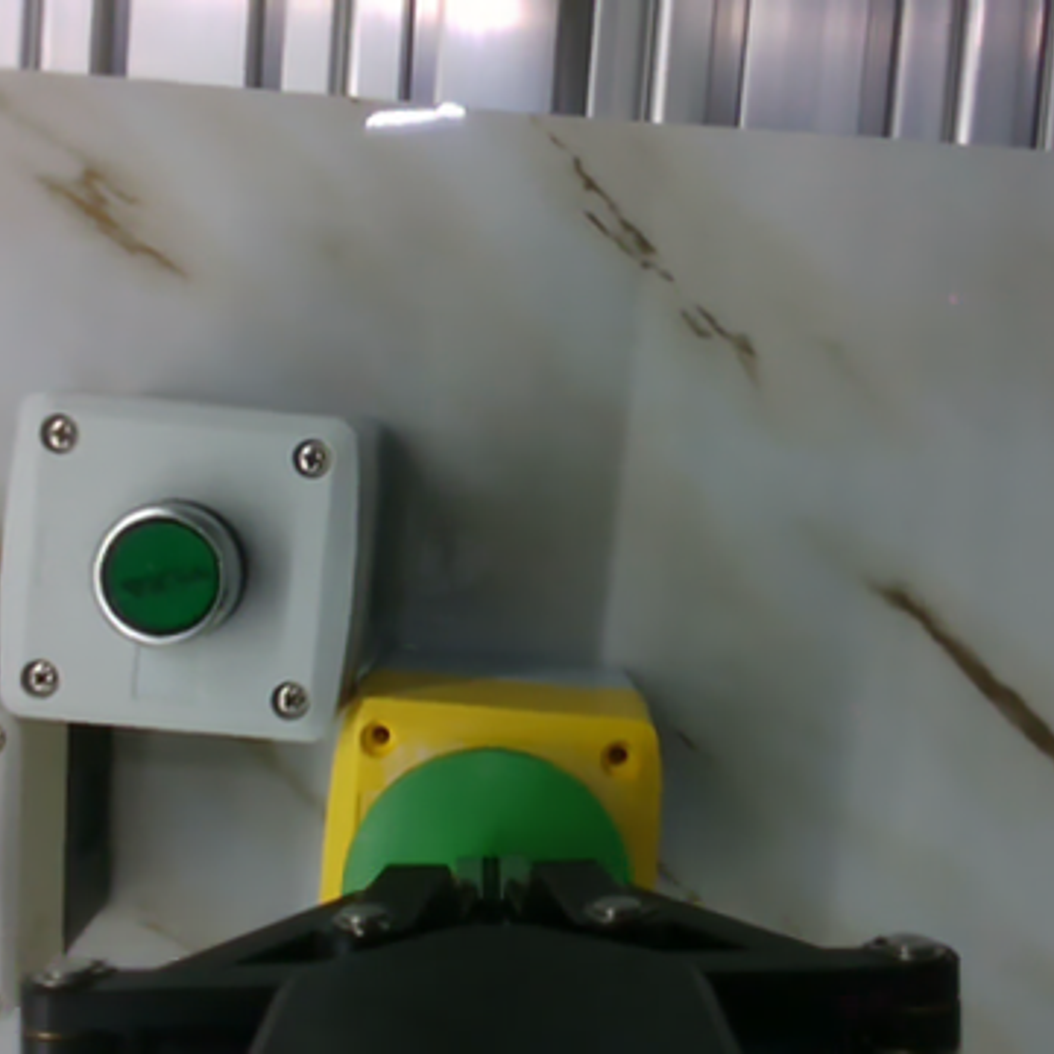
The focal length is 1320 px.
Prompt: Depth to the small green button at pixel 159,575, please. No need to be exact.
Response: 27 cm

